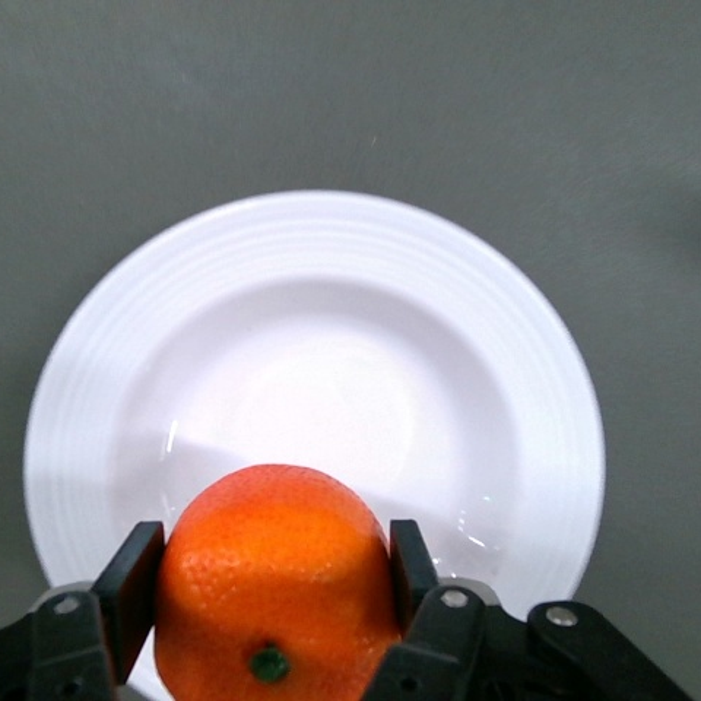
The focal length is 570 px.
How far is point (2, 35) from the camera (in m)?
0.231
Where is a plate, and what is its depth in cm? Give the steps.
Pixel: (343, 335)
Opposite edges: (41, 378), (599, 415)
Size in pixels = √((599 − 41)² + (415 − 378)²) = 559 px
True size ≈ 21.2 cm
Depth = focal length × true size / size in pixels = 570 × 21.2 / 559 = 21.6 cm
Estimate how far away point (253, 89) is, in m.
0.234
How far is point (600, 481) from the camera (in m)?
0.219
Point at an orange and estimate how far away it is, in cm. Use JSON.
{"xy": [275, 599], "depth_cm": 12.6}
